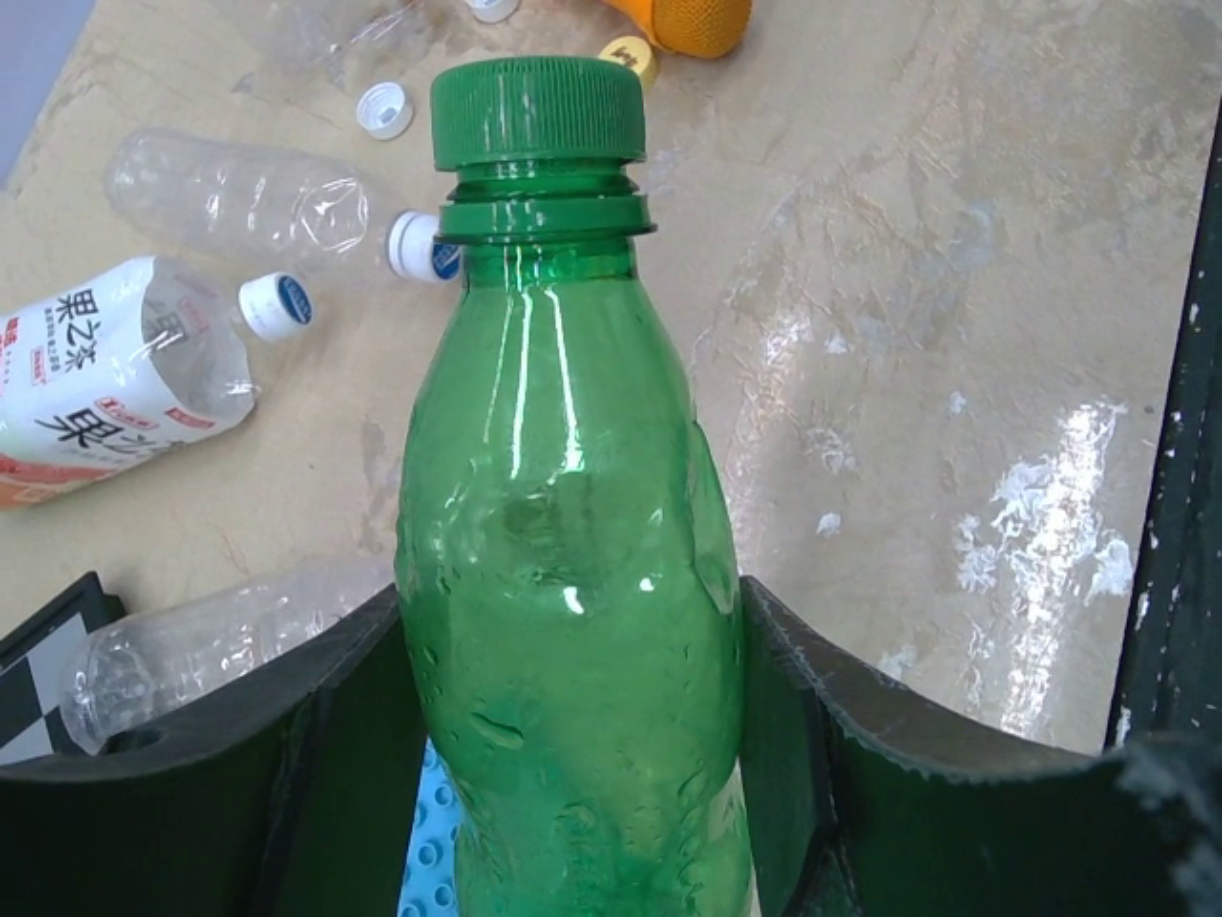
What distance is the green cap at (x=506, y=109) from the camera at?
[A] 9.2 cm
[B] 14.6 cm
A
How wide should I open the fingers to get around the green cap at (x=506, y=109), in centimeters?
1.2 cm
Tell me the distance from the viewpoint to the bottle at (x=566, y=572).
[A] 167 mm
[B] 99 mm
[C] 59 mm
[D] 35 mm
B
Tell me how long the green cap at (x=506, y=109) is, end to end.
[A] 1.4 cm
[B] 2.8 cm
B
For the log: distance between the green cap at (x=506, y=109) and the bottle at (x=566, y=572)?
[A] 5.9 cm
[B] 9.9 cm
A
